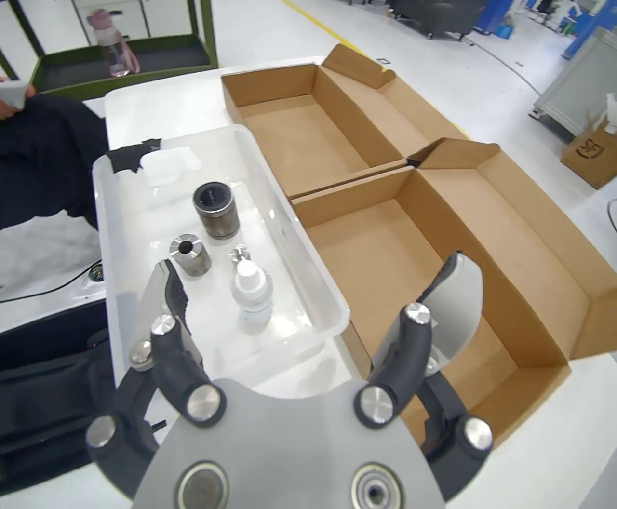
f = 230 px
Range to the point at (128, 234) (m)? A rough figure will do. 0.33 m
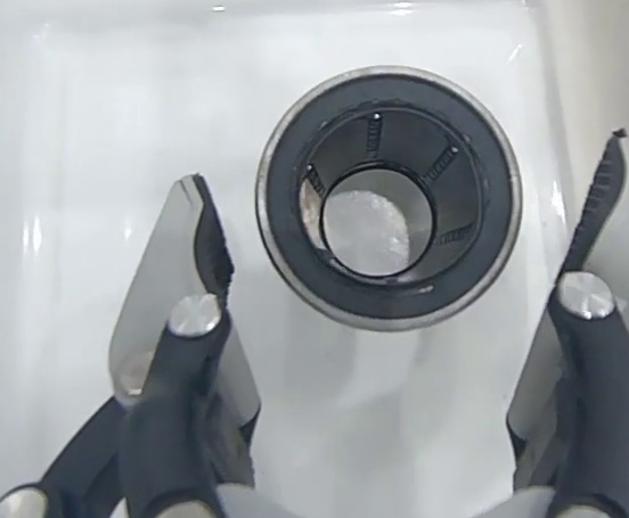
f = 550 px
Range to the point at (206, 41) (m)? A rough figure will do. 0.18 m
